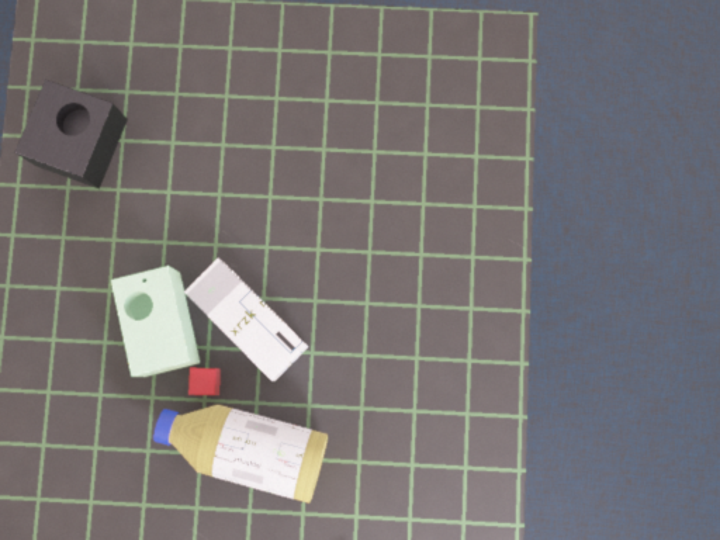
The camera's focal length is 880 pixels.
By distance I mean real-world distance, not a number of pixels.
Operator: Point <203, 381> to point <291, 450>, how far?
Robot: 11.0 cm
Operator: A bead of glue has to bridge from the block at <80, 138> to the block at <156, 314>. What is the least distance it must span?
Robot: 10.0 cm
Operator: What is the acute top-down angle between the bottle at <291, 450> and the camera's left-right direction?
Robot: 15°
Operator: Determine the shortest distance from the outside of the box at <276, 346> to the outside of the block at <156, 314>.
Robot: 0.6 cm
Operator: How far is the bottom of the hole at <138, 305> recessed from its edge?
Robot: 2.2 cm
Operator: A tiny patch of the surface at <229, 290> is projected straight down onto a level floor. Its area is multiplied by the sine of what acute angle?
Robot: 90°
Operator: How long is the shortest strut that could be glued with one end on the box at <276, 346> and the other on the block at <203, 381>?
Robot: 2.9 cm
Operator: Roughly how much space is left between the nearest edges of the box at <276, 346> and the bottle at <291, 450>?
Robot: 3.4 cm
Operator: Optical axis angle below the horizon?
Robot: 82°
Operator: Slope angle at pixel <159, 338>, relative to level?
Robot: 0°
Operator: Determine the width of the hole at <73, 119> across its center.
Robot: 3.2 cm
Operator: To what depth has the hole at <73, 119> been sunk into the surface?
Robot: 1.9 cm
